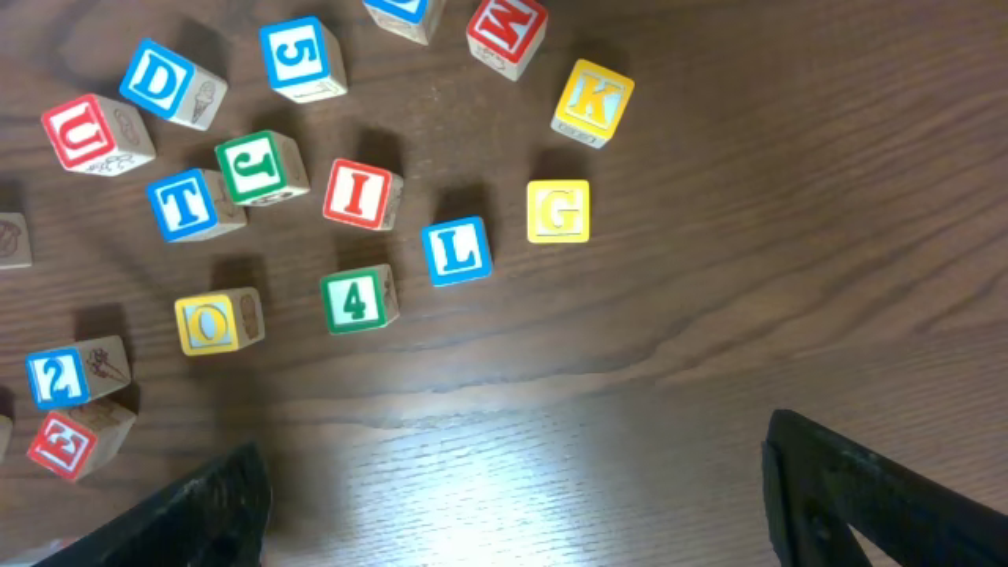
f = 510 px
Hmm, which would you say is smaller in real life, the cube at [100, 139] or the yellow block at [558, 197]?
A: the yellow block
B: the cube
A: the yellow block
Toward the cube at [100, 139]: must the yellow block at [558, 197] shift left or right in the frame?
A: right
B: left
B: left
